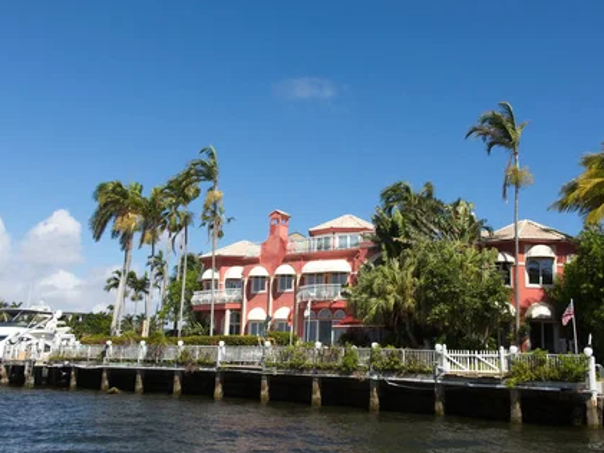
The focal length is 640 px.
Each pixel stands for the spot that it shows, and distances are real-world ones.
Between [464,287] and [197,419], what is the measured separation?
1401cm

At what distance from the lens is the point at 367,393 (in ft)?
96.2

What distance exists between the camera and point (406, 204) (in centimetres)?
3721

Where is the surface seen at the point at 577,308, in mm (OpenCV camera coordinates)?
(13217, 3960, 30652)

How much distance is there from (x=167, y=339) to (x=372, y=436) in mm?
20047

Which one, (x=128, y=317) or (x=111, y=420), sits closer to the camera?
(x=111, y=420)

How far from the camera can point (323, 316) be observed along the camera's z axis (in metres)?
40.1

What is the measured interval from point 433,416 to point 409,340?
8893mm

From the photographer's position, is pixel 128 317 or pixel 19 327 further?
pixel 128 317

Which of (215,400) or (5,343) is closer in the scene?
(215,400)

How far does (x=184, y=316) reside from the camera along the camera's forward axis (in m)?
50.1

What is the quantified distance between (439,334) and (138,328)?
37.8 m

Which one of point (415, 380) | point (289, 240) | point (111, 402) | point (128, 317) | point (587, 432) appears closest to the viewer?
point (587, 432)

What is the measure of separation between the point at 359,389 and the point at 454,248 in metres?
8.72

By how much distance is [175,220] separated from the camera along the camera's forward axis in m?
48.3

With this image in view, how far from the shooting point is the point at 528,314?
33.8m

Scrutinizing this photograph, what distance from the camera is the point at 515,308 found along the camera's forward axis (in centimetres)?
3218

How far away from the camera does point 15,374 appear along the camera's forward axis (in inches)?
1602

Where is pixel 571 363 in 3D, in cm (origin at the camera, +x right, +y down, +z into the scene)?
(930, 473, 2208)

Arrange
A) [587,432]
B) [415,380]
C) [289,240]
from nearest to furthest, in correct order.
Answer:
[587,432], [415,380], [289,240]

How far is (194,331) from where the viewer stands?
4506 cm

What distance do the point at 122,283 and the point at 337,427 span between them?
31.4 metres

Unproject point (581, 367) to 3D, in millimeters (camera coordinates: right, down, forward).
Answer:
(9534, 4816, 21816)
